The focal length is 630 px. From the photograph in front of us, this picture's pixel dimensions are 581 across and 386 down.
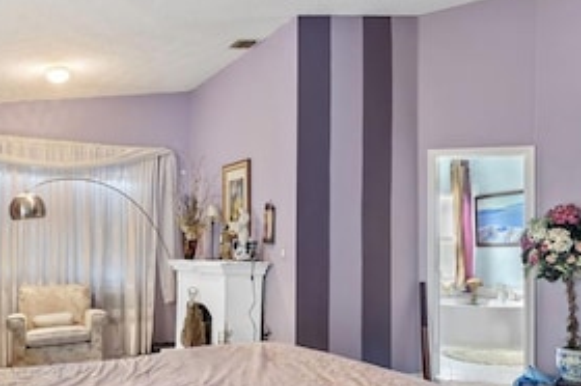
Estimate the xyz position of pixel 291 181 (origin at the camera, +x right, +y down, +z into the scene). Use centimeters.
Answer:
(0, -8, 508)

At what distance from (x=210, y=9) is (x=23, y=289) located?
132 inches

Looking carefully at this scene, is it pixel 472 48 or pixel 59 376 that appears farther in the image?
pixel 472 48

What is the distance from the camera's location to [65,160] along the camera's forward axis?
6.50m

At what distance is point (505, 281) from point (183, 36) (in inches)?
148

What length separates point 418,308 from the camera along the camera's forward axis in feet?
16.5

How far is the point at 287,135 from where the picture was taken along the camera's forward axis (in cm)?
518

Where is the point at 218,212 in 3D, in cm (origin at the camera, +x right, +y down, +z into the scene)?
(-72, 21, 631)

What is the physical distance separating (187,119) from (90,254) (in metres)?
1.85

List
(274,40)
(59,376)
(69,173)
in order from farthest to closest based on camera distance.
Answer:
1. (69,173)
2. (274,40)
3. (59,376)

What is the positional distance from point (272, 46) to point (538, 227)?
2.62 meters

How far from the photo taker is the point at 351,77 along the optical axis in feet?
16.8

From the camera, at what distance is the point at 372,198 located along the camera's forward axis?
5082mm

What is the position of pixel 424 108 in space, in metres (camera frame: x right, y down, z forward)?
(1.09, -0.68, 5.17)

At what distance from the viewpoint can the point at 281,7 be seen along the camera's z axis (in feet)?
15.7

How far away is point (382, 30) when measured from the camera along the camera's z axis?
205 inches

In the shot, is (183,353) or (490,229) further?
(490,229)

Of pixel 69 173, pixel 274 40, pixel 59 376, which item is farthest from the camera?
pixel 69 173

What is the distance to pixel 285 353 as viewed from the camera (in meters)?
2.51

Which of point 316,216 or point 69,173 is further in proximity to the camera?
point 69,173

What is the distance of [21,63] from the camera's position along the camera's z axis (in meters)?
5.20

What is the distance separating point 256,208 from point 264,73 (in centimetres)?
119

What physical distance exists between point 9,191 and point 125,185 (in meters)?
1.15
